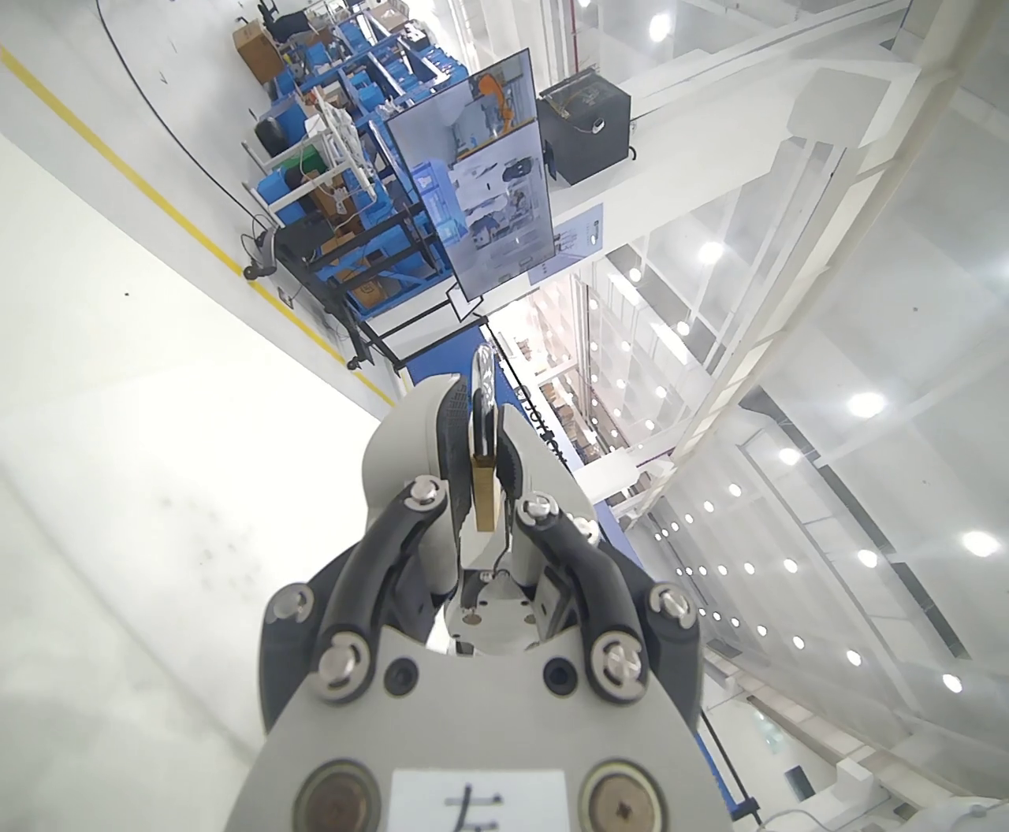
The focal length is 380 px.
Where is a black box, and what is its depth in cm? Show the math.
Location: (583, 113)
Endpoints: (564, 79), (608, 166)
Span in the image = sqrt((608 - 564)**2 + (166 - 79)**2) = 97 px
True span ~ 74.1 cm
Depth = focal length * true span / span in the image = 380 * 74.1 / 97 = 290.3 cm
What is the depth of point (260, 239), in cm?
222.7
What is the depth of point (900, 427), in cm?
312.5
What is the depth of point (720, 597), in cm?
672.6
